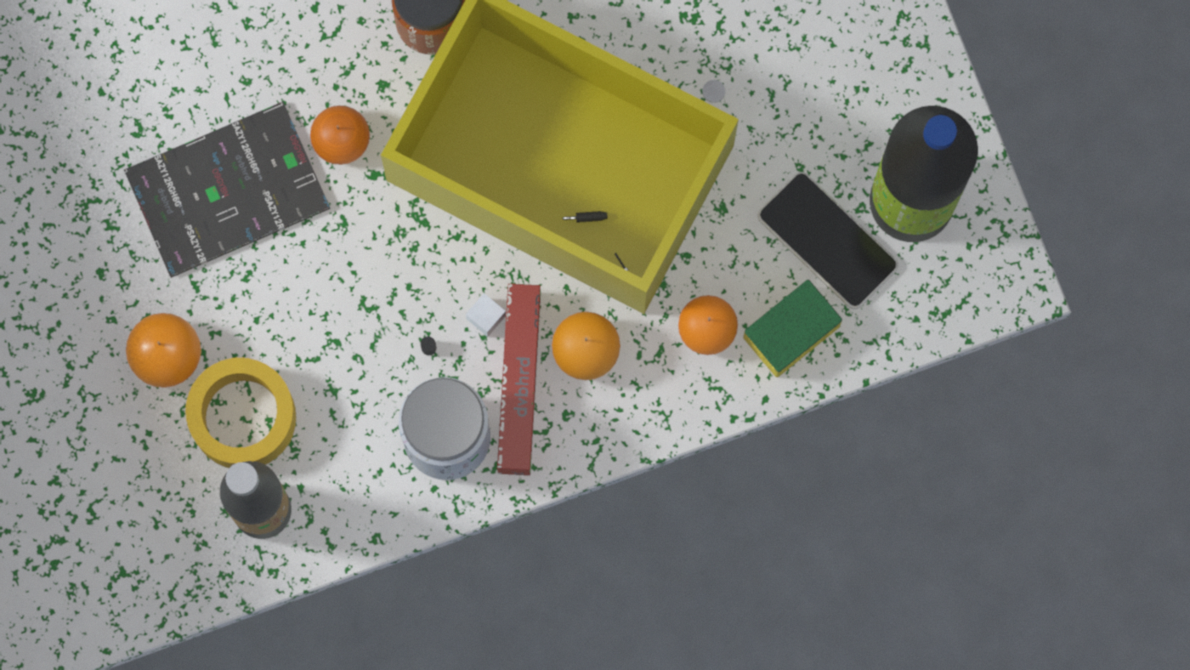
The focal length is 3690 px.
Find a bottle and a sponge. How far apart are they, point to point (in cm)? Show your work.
Bottle: pixel (923, 173), depth ≈ 355.4 cm
Sponge: pixel (792, 328), depth ≈ 374.7 cm
Difference in the image plane ≈ 18.9 cm
Depth difference = 374.7 − 355.4 = 19.3 cm
Total distance = √(difference in the image plane² + depth difference²) = √(18.9² + 19.3²) = 27.0 cm
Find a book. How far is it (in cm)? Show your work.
Location: (226, 189)
Edge pixels: (147, 223), (306, 154)
Size in the image = √((306 − 147)² + (223 − 154)²) = 173 px
Real size ≈ 17.8 cm
Depth = focal length × real size / size in the image = 3690 × 17.8 / 173 = 379.7 cm
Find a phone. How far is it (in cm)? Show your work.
Location: (828, 240)
Edge pixels: (777, 192), (878, 288)
Size in the image = √((878 − 777)² + (288 − 192)²) = 139 px
Real size ≈ 14.4 cm
Depth = focal length × real size / size in the image = 3690 × 14.4 / 139 = 382.3 cm
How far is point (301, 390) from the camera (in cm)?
377.4
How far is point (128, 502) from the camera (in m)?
3.752
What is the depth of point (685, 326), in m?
3.739
